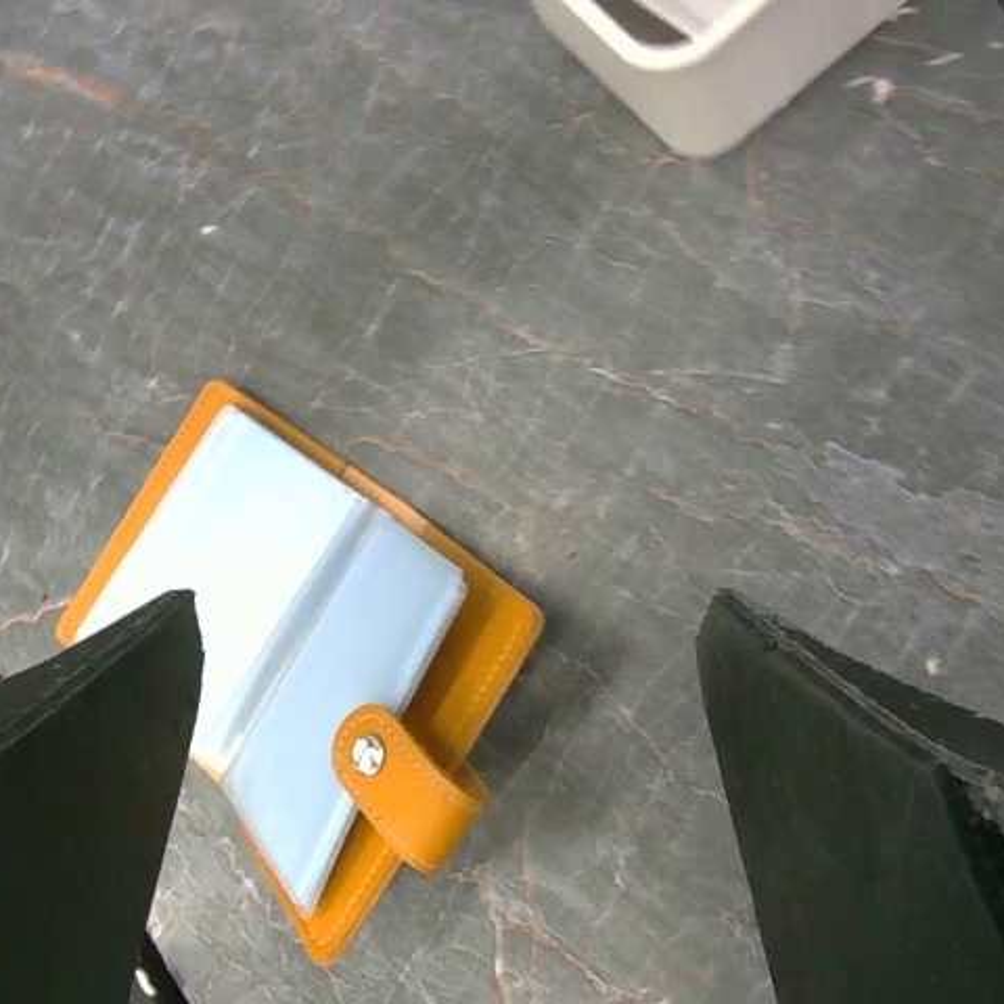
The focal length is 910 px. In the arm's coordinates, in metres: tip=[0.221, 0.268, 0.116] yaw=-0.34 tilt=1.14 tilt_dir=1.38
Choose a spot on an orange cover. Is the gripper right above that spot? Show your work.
Orange cover: at (496, 626)
Spot straight below the gripper: (543, 636)
Error right in the image: about -0.013 m
Error up in the image: about 0.003 m
Image right, in the arm's axes = (cos(yaw), sin(yaw)) = (cos(-0.34), sin(-0.34)) = (0.943, -0.333)
Image up, in the arm's axes = (-sin(yaw), cos(yaw)) = (0.333, 0.943)
Move = error right * image right + error up * image up = -0.013 * (0.943, -0.333) + 0.003 * (0.333, 0.943) = (-0.011, 0.007) m
Target = tip + move = (0.221, 0.268) + (-0.011, 0.007) = (0.210, 0.275) m
Distance to move = sqrt((-0.011)^2 + 0.007^2) = 0.013 m
Lined up (within 0.02 m)? 0.013 < 0.02, so yes
